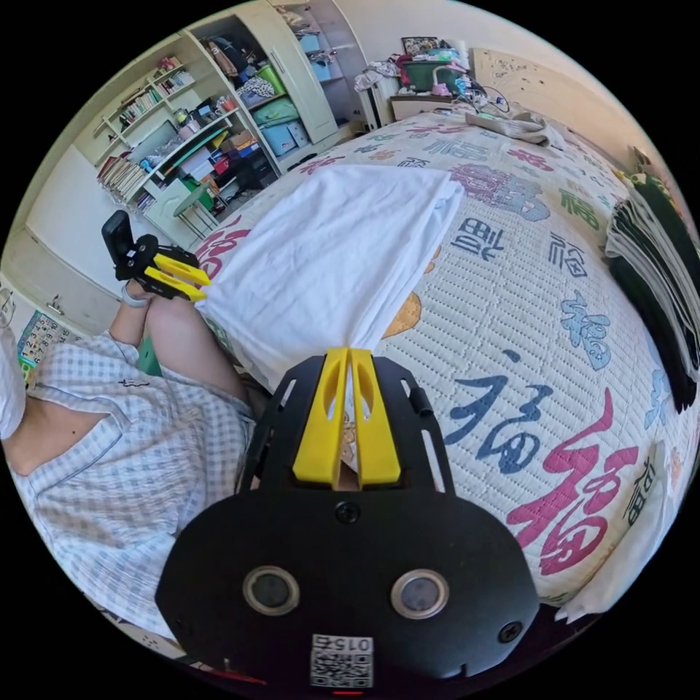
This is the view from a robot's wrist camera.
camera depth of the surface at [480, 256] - 18.2 centimeters.
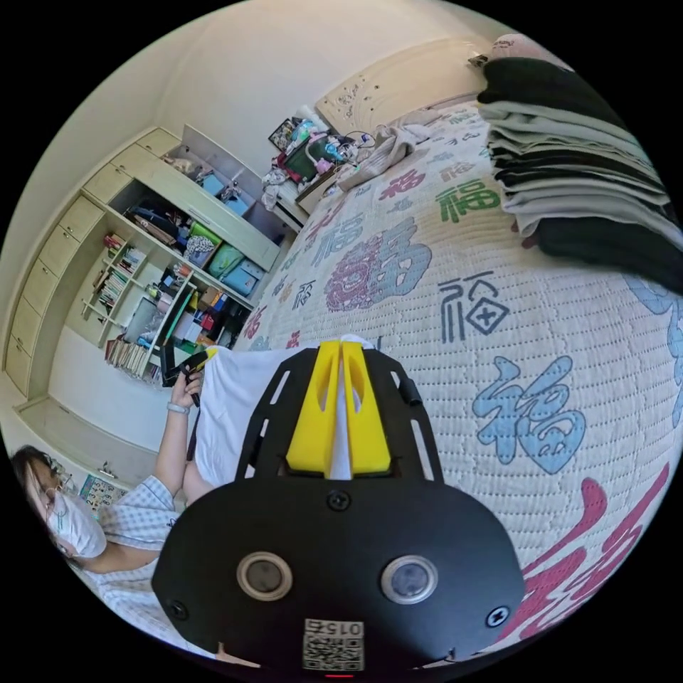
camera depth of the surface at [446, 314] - 16.2 centimeters.
